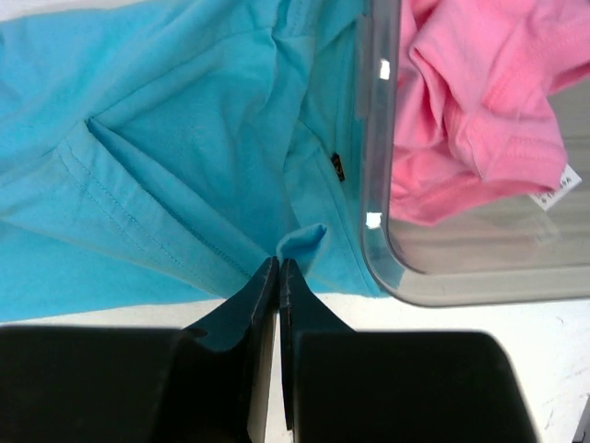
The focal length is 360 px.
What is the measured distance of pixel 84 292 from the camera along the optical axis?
0.763 ft

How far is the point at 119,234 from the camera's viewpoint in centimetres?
20.6

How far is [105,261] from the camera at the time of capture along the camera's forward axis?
231 mm

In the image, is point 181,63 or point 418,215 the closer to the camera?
point 181,63

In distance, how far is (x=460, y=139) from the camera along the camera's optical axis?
195 millimetres

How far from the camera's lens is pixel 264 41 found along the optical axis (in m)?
0.197

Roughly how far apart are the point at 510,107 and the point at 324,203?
122 millimetres

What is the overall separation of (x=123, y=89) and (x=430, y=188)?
193 millimetres

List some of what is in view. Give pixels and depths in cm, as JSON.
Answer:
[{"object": "bright pink t-shirt", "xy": [479, 101], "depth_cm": 18.7}]

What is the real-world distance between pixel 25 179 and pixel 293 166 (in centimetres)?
15.0

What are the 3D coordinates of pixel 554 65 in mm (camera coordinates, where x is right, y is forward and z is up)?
(142, 195, 88)

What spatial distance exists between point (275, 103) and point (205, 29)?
2.07 inches

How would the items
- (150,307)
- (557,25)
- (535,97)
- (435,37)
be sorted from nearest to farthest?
1. (435,37)
2. (557,25)
3. (535,97)
4. (150,307)

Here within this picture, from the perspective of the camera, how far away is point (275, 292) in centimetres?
12.5

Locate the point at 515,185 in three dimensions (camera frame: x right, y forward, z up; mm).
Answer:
(138, 224, 26)

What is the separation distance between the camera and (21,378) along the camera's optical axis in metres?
0.032

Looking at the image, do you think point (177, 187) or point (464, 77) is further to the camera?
point (177, 187)

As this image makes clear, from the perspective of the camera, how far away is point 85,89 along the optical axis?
19.3 cm
